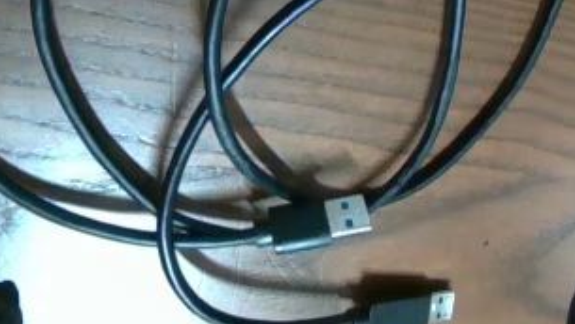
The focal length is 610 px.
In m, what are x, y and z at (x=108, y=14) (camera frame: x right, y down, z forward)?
(-0.047, -0.039, 0.158)

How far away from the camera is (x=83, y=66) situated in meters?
0.162

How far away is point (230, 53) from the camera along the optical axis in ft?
0.567

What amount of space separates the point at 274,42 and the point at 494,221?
0.114 metres

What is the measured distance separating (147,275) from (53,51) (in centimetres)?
7.6

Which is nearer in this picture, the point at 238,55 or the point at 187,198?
the point at 238,55

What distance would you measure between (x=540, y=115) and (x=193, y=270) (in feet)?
0.433

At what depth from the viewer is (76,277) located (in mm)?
188

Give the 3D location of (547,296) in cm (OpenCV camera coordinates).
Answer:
(10.8, 5.5, 25.8)

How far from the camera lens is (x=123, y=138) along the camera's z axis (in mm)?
173

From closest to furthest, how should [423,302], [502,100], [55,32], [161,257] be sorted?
[55,32]
[161,257]
[502,100]
[423,302]

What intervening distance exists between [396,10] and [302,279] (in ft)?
0.315

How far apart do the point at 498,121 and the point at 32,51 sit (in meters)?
0.151

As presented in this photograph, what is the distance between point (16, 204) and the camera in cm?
17.2

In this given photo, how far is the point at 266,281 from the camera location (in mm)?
210

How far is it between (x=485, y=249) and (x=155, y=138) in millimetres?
134

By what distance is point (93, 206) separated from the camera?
0.589 feet

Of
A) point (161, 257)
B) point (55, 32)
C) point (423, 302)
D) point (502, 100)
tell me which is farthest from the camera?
point (423, 302)

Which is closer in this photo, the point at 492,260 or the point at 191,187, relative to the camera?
the point at 191,187

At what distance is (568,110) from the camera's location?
0.723 ft

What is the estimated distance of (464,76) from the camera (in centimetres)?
20.0

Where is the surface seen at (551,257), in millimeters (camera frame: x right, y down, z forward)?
(106, 38, 249)

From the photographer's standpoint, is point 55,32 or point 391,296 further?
point 391,296
